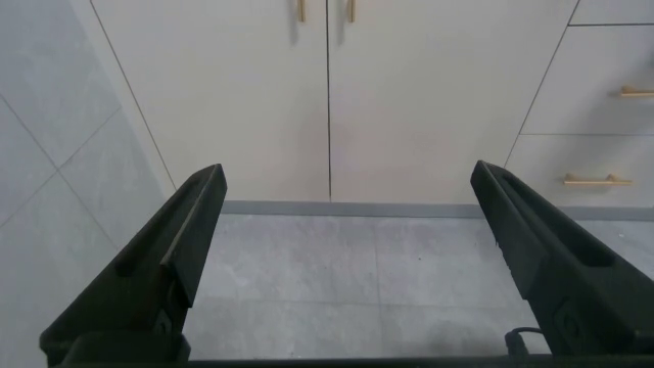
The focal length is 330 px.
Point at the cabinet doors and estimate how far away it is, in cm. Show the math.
Location: (255, 92)
Edges: (138, 100), (327, 100)
Span in pixels = 327 - 138 = 189 px
Real span: about 40.4 cm
Depth = focal length * real span / span in pixels = 330 * 40.4 / 189 = 70.5 cm
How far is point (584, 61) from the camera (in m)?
0.62
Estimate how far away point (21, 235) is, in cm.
48.8
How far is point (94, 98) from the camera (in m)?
0.63
